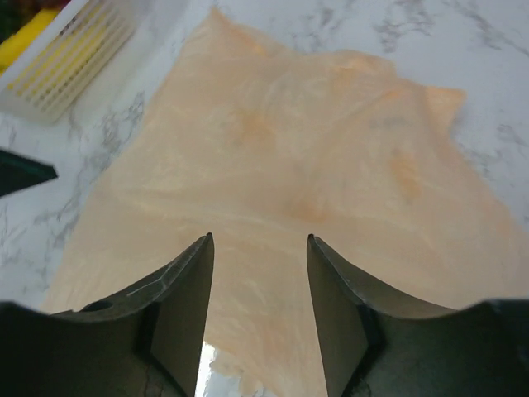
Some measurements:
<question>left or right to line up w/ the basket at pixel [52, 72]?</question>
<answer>Left.</answer>
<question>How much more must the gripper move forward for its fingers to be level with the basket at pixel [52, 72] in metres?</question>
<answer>Approx. 0.290 meters.</answer>
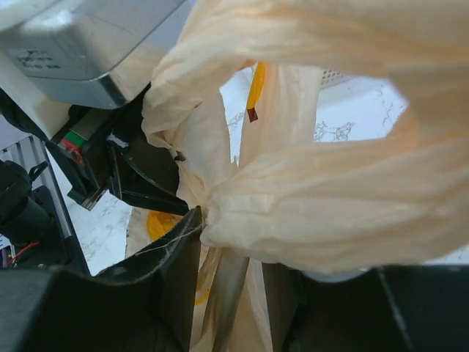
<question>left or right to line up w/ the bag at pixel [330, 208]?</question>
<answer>Right.</answer>
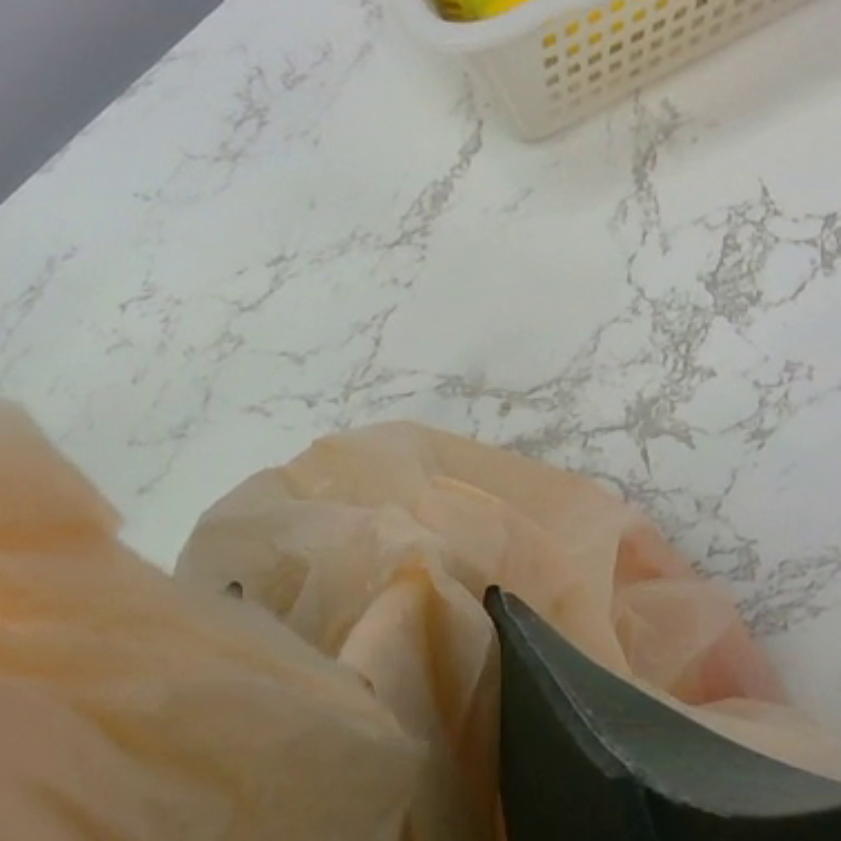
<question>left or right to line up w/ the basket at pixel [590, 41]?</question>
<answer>Right.</answer>
